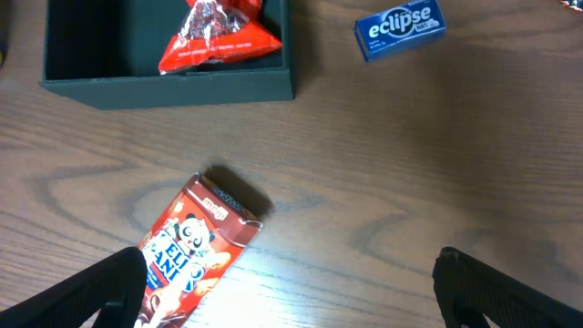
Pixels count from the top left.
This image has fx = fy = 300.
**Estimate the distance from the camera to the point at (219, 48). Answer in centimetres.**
25.4 cm

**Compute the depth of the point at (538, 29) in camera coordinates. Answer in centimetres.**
29.2 cm

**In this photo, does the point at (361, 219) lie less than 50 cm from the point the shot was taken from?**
yep

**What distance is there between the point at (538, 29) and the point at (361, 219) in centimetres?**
25.9 cm

